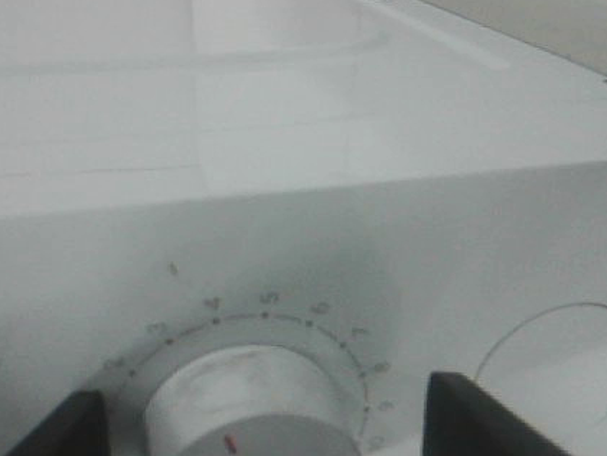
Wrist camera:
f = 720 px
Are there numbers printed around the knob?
Yes, numbers are printed around it.
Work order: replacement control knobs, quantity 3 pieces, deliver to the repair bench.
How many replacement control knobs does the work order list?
The work order lists 3 pieces.
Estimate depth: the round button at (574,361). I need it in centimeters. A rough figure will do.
Roughly 14 cm
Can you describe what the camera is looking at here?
It is a close-up of a white or pale grey appliance with a round dial on its front, surrounded by a ring of dots and numbers. Two dark, blurry gripper fingers reach in from the bottom of the view, on either side of the dial. Part of another curved outline shows on the panel to the right.
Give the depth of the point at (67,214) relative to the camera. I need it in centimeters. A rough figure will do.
Roughly 11 cm
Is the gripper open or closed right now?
The gripper is open, with its fingers apart.
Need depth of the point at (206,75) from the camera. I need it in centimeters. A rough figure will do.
Roughly 17 cm
